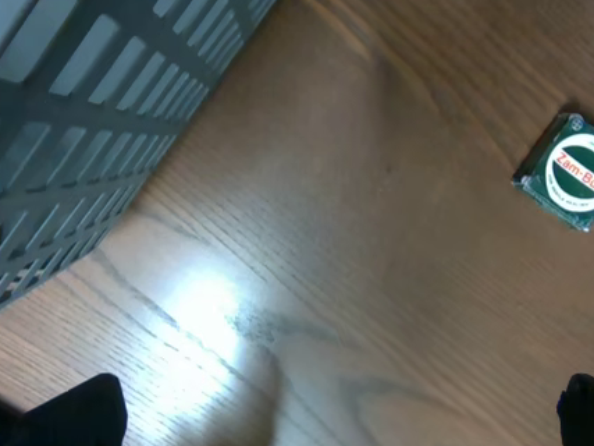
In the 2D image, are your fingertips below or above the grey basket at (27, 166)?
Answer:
Below
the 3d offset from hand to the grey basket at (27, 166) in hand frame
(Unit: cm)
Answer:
Left: 10.2 centimeters, up: 2.9 centimeters and forward: 7.3 centimeters
